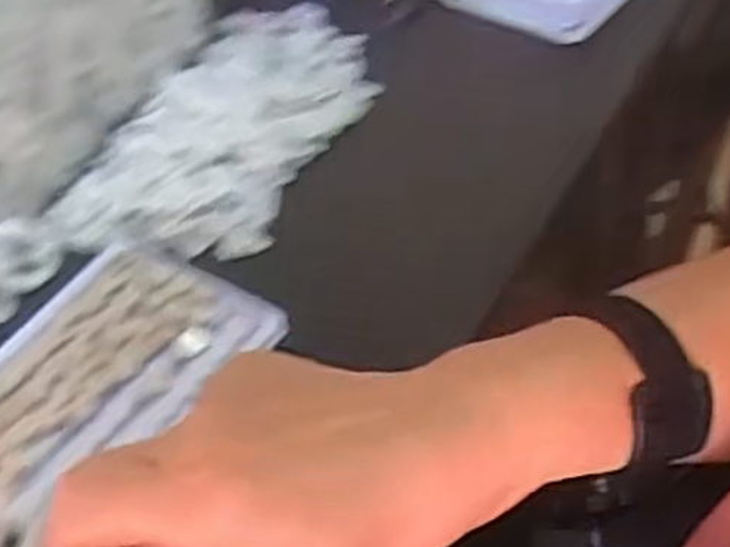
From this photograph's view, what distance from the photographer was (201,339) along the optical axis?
0.440m

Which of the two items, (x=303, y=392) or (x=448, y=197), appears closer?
(x=303, y=392)

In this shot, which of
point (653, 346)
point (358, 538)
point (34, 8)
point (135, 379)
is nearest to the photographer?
point (358, 538)

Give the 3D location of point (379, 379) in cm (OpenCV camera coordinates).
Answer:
(0.5, 3.5, 33.7)

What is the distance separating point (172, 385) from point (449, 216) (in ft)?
0.576

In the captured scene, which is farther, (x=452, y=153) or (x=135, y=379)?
(x=452, y=153)

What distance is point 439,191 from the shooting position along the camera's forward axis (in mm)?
533

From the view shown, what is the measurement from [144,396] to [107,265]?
0.244 feet

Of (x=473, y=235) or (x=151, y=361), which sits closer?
(x=151, y=361)

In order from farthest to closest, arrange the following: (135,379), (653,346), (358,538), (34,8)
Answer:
(34,8) > (135,379) > (653,346) > (358,538)

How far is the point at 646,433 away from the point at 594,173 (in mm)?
212

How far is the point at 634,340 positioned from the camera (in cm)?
35.3

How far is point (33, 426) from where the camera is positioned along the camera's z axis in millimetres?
425

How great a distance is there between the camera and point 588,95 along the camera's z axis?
2.011ft

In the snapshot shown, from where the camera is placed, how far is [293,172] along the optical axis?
0.520 meters

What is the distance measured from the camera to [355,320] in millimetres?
558

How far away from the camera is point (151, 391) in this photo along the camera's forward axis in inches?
16.92

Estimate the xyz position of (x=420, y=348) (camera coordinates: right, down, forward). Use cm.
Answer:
(3.1, 4.1, 57.2)

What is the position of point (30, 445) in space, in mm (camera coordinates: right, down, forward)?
(-132, 68, 419)

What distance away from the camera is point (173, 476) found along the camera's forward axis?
291mm

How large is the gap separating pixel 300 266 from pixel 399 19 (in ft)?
0.541

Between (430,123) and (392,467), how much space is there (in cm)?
27.8

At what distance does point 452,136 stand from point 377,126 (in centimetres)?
4.0
